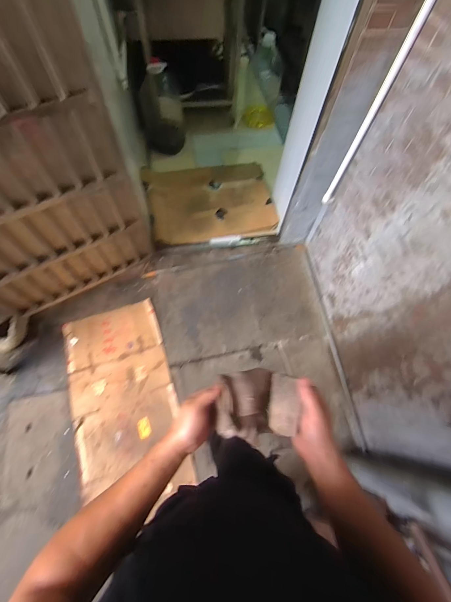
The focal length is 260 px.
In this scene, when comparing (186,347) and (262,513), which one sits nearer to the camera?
(262,513)

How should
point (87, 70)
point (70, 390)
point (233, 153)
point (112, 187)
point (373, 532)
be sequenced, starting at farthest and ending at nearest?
point (233, 153) > point (70, 390) > point (112, 187) > point (87, 70) > point (373, 532)

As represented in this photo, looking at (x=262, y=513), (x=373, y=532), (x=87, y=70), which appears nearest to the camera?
(x=373, y=532)

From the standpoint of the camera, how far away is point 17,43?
1.962 feet

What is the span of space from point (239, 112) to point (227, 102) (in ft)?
0.402

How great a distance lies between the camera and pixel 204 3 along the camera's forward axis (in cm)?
180.3

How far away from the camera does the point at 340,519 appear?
402mm

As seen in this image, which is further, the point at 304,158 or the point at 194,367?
the point at 194,367

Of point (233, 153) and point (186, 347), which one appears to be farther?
point (233, 153)

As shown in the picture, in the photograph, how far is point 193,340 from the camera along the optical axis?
148.8 centimetres

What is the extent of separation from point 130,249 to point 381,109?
118.3 centimetres

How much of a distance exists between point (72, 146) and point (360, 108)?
100.8 cm

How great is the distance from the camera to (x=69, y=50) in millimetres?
662

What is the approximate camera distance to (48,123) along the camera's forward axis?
748 millimetres

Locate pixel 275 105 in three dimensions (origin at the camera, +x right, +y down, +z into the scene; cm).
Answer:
(39.0, -152.1, 199.6)

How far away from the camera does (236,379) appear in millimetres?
472

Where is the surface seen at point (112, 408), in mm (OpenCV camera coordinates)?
(-600, 570, 1370)

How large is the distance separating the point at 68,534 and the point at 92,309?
1.423 metres

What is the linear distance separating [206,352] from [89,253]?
798mm

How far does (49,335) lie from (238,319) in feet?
3.663

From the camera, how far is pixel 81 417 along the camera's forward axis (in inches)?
52.62

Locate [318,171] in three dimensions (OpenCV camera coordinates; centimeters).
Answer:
(42.2, -58.4, 116.2)

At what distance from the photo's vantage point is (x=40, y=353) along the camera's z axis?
4.835ft
